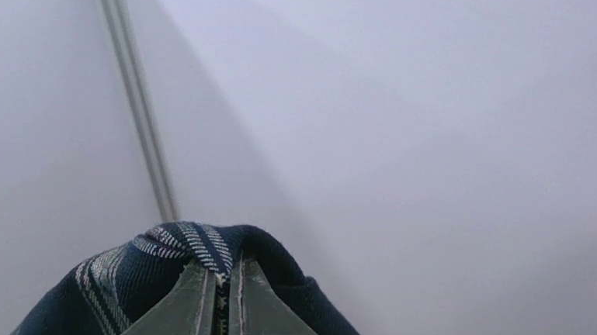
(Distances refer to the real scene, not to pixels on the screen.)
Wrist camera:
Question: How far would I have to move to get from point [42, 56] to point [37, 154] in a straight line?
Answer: 15.0 cm

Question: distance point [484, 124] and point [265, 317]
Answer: 56.5 cm

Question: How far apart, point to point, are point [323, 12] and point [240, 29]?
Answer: 12.6 cm

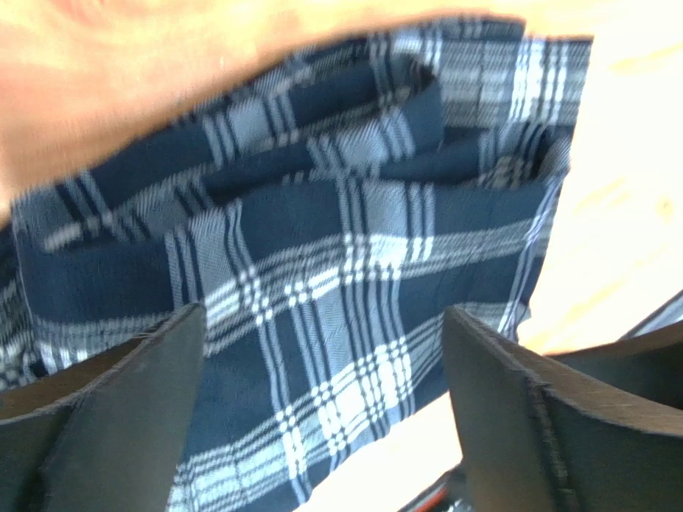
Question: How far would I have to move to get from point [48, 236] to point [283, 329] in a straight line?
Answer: 9.5 cm

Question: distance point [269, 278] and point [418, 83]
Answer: 12.2 cm

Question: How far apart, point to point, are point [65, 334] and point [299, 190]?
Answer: 9.9 cm

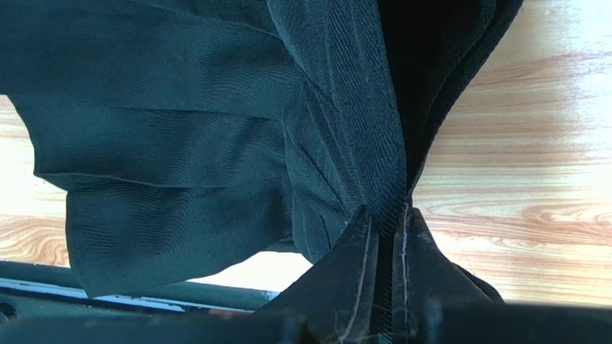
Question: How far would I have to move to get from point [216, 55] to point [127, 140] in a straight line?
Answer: 9.2 cm

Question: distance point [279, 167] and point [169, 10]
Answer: 11.0 cm

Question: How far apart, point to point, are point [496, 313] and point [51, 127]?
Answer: 39.5 cm

